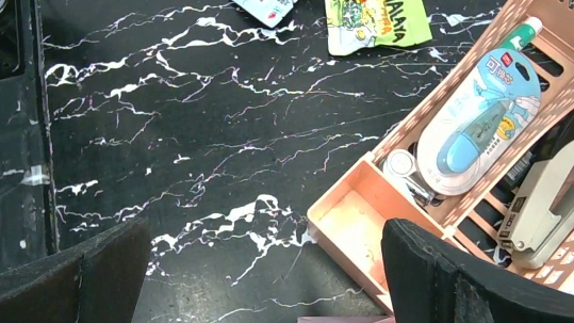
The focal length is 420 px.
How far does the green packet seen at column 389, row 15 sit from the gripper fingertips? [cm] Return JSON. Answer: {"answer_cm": 35.7}
